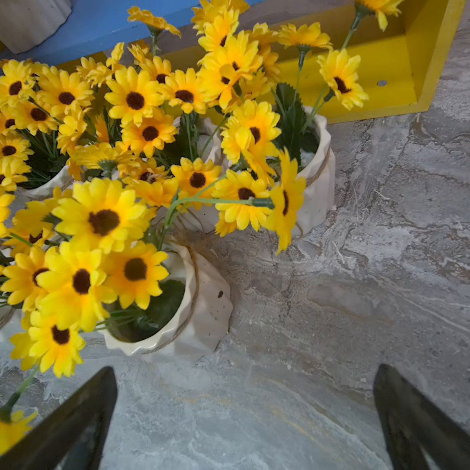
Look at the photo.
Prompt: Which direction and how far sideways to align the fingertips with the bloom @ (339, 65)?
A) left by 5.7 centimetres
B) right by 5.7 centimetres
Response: B)

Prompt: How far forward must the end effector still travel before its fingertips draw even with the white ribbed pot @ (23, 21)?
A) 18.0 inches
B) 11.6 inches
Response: B)

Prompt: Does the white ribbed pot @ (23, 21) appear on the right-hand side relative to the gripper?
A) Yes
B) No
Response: B)

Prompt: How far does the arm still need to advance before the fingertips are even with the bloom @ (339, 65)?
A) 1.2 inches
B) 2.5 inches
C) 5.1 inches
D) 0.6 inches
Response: C)

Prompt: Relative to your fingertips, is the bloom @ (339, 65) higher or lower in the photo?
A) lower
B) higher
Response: B)

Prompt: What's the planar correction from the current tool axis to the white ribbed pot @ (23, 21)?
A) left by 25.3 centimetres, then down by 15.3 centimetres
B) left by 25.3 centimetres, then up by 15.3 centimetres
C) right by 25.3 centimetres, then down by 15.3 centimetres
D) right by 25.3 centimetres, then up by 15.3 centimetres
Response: B)

